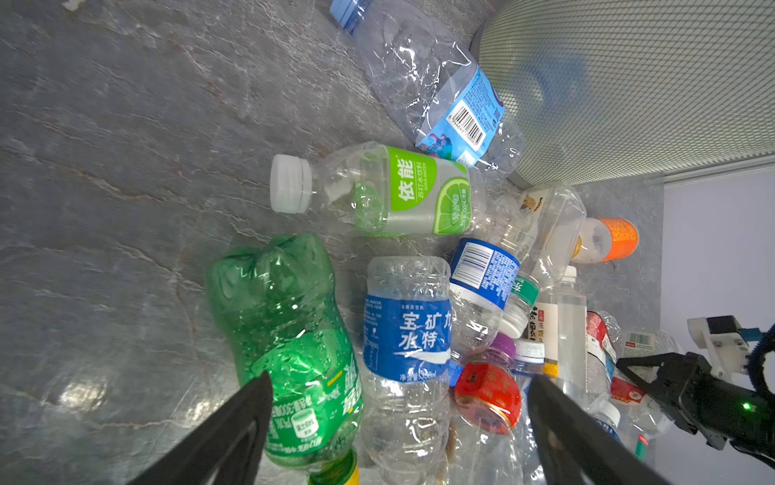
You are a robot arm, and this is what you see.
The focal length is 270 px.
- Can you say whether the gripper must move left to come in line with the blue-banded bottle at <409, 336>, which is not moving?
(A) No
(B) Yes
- (A) No
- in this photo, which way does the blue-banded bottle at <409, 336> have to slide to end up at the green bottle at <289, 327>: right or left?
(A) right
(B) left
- (B) left
